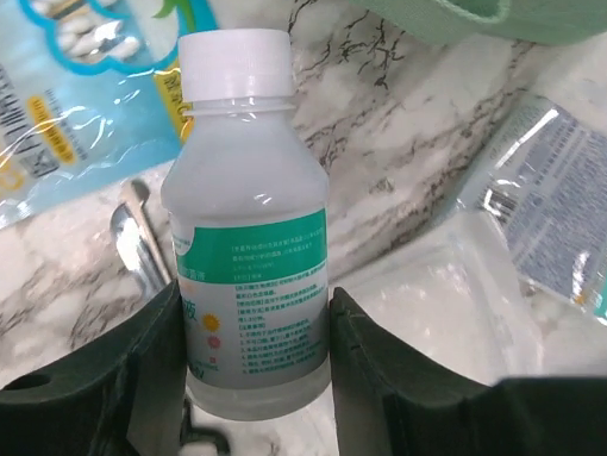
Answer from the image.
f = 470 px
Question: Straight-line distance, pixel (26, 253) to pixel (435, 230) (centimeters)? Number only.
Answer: 17.0

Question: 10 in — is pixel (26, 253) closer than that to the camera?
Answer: Yes.

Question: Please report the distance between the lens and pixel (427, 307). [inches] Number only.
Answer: 7.5

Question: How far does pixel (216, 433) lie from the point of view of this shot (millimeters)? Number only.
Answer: 214

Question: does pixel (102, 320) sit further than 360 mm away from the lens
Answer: No.

